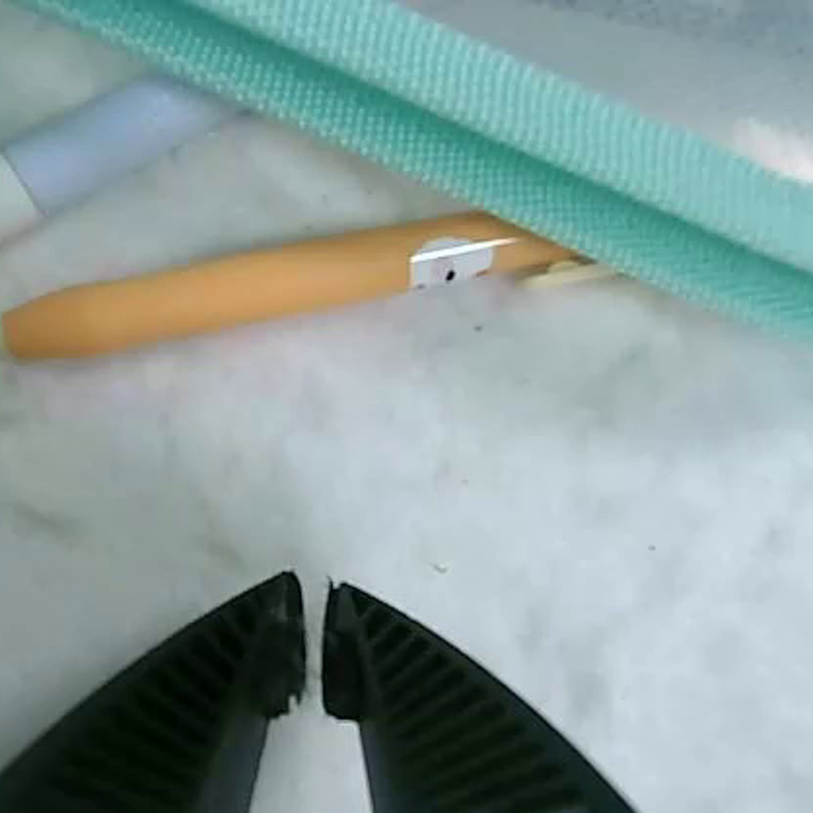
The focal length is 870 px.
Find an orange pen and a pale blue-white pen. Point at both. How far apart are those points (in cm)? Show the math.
Orange pen: at (249, 286), depth ≈ 13.5 cm
Pale blue-white pen: at (74, 158), depth ≈ 13.8 cm
Difference in the image plane ≈ 3.5 cm
Depth difference = 13.8 − 13.5 = 0.3 cm
Total distance = √(difference in the image plane² + depth difference²) = √(3.5² + 0.3²) = 3.5 cm
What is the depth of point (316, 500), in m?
0.145
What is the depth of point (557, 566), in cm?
14.7
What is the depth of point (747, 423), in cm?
15.1
